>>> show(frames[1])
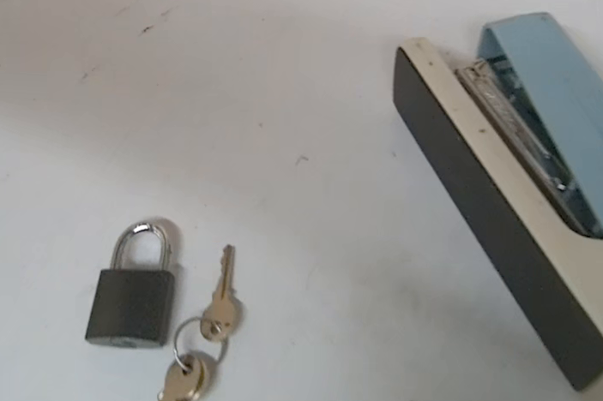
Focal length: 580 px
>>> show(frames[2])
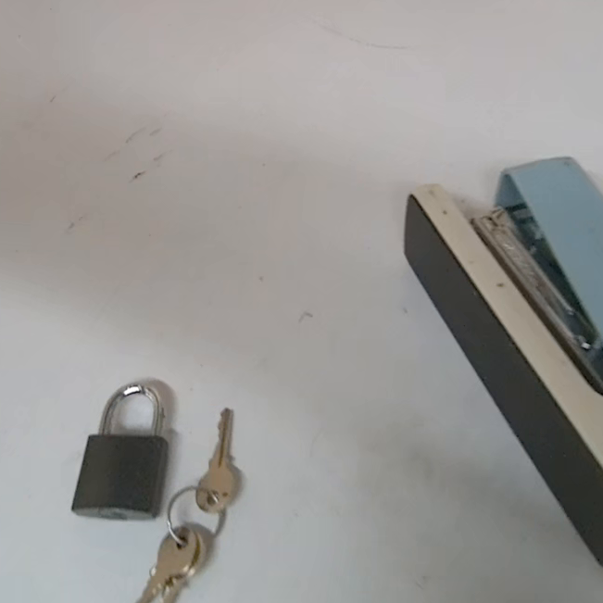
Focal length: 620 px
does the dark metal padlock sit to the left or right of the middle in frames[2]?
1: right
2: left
2: left
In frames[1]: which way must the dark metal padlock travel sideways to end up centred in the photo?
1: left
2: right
2: right
